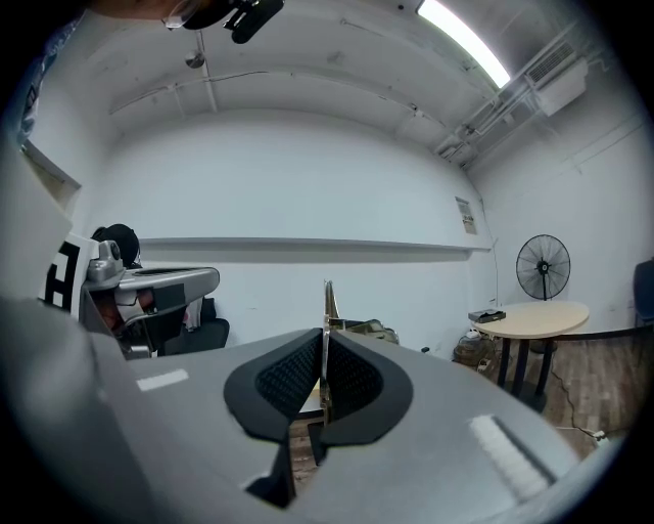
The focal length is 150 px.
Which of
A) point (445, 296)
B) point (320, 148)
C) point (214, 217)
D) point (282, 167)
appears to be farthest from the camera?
point (445, 296)

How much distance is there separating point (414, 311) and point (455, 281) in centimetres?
84.1

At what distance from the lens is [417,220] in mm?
1453

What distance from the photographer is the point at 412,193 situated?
153.1cm

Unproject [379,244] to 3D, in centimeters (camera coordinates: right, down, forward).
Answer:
(48.0, -13.5, 137.0)

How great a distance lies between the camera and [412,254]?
1.55 m

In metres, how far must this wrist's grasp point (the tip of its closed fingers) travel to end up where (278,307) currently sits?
1.14

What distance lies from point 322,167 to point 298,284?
3.508 ft

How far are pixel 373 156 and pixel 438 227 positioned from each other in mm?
1103

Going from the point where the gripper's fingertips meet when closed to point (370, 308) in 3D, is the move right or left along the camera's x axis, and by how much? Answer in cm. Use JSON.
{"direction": "right", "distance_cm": 39.0}

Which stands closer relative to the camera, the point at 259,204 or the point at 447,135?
the point at 259,204

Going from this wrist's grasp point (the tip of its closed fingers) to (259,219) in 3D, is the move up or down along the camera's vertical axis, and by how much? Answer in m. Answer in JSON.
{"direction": "up", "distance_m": 0.345}

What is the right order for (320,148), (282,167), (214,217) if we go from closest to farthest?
(214,217)
(282,167)
(320,148)

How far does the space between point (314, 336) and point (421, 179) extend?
222.7cm

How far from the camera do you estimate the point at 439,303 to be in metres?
1.52

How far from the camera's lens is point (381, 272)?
55.59 inches

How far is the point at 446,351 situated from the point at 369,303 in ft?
4.20

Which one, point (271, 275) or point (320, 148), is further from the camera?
point (320, 148)

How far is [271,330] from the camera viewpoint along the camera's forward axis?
1086 millimetres

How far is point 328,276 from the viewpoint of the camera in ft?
4.21

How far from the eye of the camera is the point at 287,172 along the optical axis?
1.22 meters

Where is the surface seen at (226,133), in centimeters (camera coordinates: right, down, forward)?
(-104.4, -129.6, 116.5)

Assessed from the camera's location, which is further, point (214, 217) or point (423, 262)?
point (423, 262)

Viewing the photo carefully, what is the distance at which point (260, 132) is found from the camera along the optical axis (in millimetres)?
1254

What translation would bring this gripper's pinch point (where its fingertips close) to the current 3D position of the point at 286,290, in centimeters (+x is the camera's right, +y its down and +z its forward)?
(-31.3, 19.3, 107.4)

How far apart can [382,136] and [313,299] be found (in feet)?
7.15

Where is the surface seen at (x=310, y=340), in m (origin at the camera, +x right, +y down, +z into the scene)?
(-0.011, 0.051, 0.091)
